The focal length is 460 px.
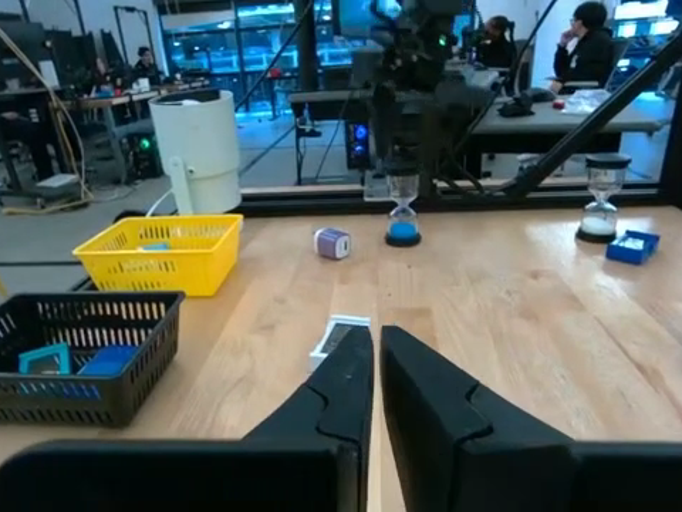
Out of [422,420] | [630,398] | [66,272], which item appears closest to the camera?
[422,420]

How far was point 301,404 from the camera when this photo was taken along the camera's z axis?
67mm

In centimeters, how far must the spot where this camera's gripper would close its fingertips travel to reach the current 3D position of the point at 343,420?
4.8

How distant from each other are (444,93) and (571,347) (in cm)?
26.7

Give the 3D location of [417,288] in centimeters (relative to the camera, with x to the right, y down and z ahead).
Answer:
(7.7, 3.3, 47.1)

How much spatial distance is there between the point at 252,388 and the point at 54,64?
13.356 feet

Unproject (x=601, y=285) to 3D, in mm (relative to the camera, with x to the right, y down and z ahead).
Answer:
(257, 29, 457)

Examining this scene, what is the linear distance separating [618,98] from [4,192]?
407.9 centimetres

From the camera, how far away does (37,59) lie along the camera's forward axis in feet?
11.241

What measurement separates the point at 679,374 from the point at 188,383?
14.11 inches

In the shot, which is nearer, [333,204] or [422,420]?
[422,420]

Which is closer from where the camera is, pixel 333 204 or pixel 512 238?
pixel 512 238

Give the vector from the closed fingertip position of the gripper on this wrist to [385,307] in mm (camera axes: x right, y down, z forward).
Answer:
(35, 29, 328)

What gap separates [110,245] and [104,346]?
16.5 cm

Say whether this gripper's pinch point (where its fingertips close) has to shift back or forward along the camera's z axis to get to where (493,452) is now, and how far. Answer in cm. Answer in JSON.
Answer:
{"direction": "back", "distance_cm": 5.8}

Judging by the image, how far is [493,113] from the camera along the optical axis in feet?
3.411

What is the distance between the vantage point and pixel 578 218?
634mm

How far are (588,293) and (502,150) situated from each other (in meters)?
0.575

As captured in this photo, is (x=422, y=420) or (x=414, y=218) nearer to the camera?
(x=422, y=420)

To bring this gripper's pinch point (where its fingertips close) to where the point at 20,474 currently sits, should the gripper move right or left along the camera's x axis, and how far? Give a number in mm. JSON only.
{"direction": "left", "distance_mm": 32}

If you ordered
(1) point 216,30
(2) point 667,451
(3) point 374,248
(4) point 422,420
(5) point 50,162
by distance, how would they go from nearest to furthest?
1. (2) point 667,451
2. (4) point 422,420
3. (3) point 374,248
4. (5) point 50,162
5. (1) point 216,30

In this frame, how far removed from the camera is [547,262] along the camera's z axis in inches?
20.14

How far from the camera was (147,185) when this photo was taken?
12.488 feet

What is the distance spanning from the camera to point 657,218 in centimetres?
61.6

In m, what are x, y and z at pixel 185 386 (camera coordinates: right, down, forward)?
(-0.118, 0.099, 0.344)

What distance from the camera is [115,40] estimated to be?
12.641 feet

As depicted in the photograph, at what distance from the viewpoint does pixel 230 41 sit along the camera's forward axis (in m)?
3.883
